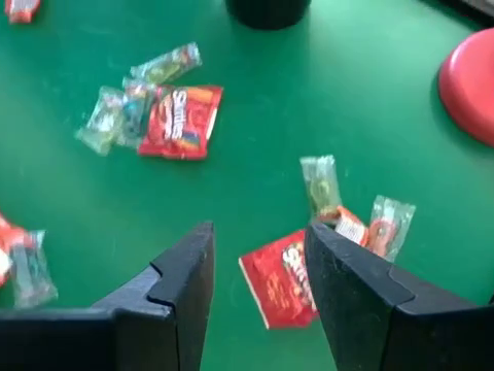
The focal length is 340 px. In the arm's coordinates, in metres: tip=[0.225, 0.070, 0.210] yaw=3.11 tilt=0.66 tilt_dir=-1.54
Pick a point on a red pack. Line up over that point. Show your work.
Red pack: pixel (273, 266)
Where the gripper would land: (259, 269)
Offset right in the image ~ 0.014 m
Offset up in the image ~ 0.003 m
Image right, in the arm's axes = (cos(yaw), sin(yaw)) = (cos(3.11), sin(3.11)) = (-1.000, 0.032)
Image up, in the arm's axes = (-sin(yaw), cos(yaw)) = (-0.032, -1.000)
Move = offset right * image right + offset up * image up = 0.014 * (-1.000, 0.032) + 0.003 * (-0.032, -1.000) = (-0.014, -0.003) m
Target = tip + move = (0.225, 0.070) + (-0.014, -0.003) = (0.211, 0.067) m
Distance to move = sqrt((-0.014)**2 + (-0.003)**2) = 0.014 m
Lined up before moving (within 0.02 m)? 0.014 < 0.02, so yes
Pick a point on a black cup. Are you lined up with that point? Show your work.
Black cup: pixel (266, 14)
Where the gripper would land: (259, 269)
Offset right in the image ~ 0.012 m
Offset up in the image ~ 0.289 m
Image right, in the arm's axes = (cos(yaw), sin(yaw)) = (cos(3.11), sin(3.11)) = (-1.000, 0.032)
Image up, in the arm's axes = (-sin(yaw), cos(yaw)) = (-0.032, -1.000)
Move = offset right * image right + offset up * image up = 0.012 * (-1.000, 0.032) + 0.289 * (-0.032, -1.000) = (-0.021, -0.289) m
Target = tip + move = (0.225, 0.070) + (-0.021, -0.289) = (0.204, -0.219) m
Distance to move = sqrt((-0.021)**2 + (-0.289)**2) = 0.290 m
Lined up (within 0.02 m)? 0.290 >= 0.02, so no
